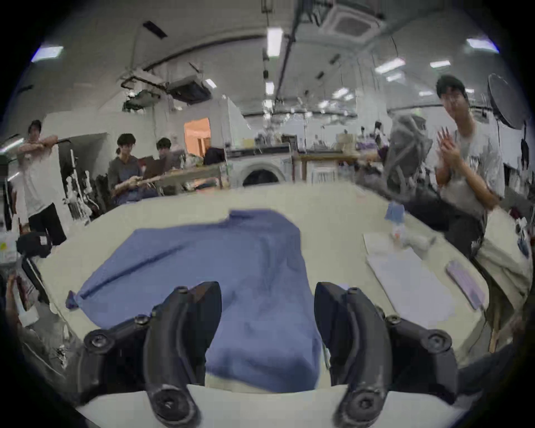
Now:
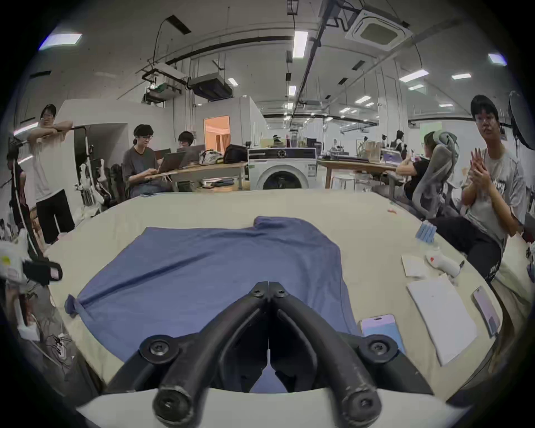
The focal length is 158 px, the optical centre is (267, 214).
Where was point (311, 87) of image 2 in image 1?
[289, 84]
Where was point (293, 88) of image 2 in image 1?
[271, 85]
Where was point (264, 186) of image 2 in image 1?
[243, 185]
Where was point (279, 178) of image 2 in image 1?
[259, 176]
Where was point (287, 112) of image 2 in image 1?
[266, 110]
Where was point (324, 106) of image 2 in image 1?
[303, 102]
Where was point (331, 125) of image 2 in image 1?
[311, 120]
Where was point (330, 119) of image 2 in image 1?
[310, 114]
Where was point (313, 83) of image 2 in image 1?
[290, 79]
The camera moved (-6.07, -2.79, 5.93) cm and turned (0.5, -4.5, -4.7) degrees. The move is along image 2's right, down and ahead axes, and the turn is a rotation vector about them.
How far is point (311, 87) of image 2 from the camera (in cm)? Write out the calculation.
In image 1: (289, 84)
Lens distortion: too large to triangulate
Estimated depth ≈ 622.1 cm
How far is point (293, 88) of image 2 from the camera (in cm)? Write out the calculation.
In image 1: (271, 85)
Lens distortion: too large to triangulate
Estimated depth ≈ 510.7 cm
